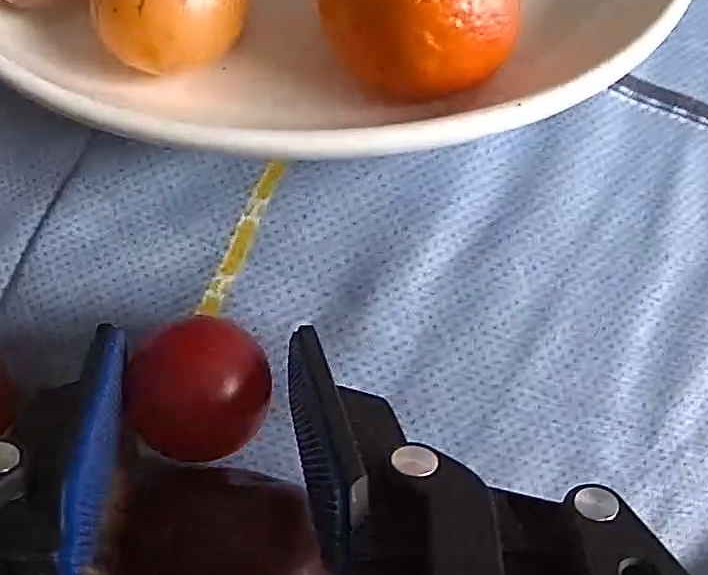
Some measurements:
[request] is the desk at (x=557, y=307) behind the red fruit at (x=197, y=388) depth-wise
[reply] yes
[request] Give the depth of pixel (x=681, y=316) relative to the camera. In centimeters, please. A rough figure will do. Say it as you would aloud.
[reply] fourteen centimetres
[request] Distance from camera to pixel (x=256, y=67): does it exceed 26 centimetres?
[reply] no
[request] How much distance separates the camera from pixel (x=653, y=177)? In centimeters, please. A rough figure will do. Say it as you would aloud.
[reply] fifteen centimetres
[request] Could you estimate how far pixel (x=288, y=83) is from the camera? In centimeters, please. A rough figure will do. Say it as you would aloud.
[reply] fourteen centimetres
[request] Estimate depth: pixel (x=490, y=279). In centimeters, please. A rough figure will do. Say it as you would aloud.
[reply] fourteen centimetres
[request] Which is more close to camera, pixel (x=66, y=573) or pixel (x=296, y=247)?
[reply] pixel (x=66, y=573)
